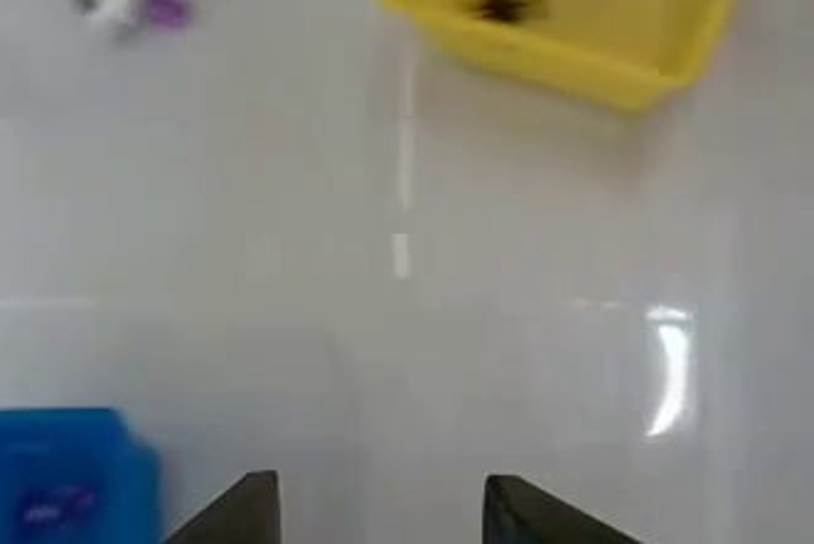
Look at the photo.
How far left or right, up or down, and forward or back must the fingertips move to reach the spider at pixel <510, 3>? Right 6.8cm, up 8.5cm, forward 25.2cm
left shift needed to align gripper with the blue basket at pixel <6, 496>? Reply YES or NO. YES
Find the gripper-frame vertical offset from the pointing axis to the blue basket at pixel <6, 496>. Down 11.6cm
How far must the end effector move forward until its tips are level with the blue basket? Roughly 21.1cm
